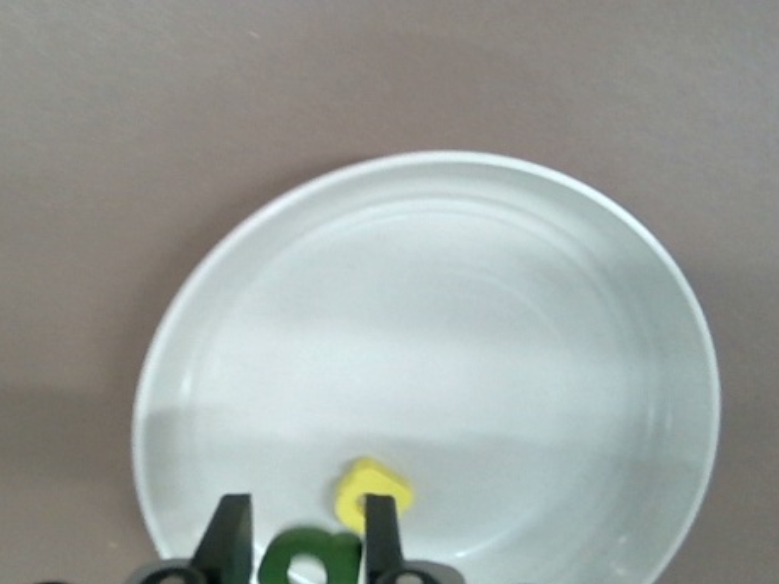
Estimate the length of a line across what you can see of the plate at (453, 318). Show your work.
Physical span ≈ 18.9 cm
Edges: (158, 329), (719, 415)
Apparent span = √((719 − 158)² + (415 − 329)²) = 568 px
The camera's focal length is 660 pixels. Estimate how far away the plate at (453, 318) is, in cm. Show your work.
Depth = focal length × physical span ÷ apparent span = 660 × 18.9 ÷ 568 = 22.0 cm
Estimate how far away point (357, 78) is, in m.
0.21
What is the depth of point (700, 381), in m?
0.22
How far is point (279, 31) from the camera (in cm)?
20.8
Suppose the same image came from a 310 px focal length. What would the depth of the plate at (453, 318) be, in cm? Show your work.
Depth = focal length × physical span ÷ apparent span = 310 × 18.9 ÷ 568 = 10.3 cm
